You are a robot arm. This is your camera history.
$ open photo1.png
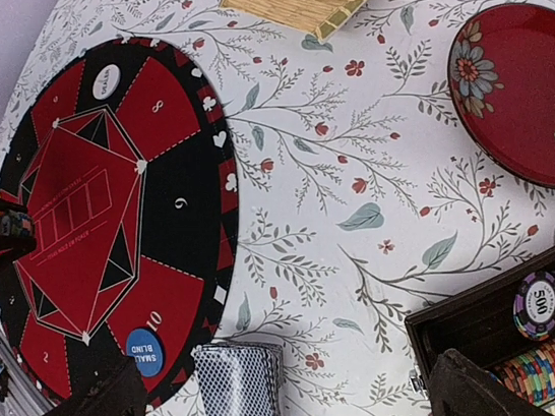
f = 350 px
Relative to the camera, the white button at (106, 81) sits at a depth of 0.371m.
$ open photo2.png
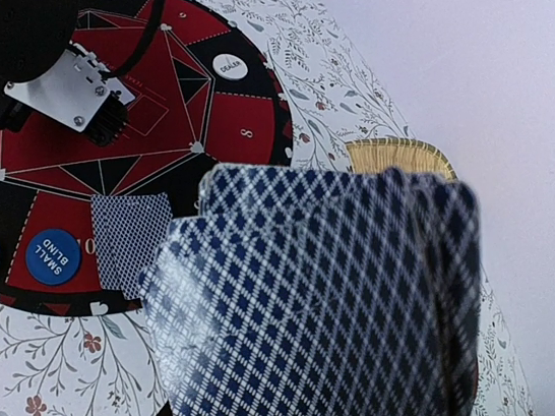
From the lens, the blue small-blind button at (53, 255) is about 0.241m away.
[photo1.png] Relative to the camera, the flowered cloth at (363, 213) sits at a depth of 0.249m.
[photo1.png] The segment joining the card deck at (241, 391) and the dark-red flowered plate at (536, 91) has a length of 0.318m.
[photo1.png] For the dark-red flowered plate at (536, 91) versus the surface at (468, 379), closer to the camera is the surface at (468, 379).
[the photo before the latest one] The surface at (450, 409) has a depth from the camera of 0.082m.
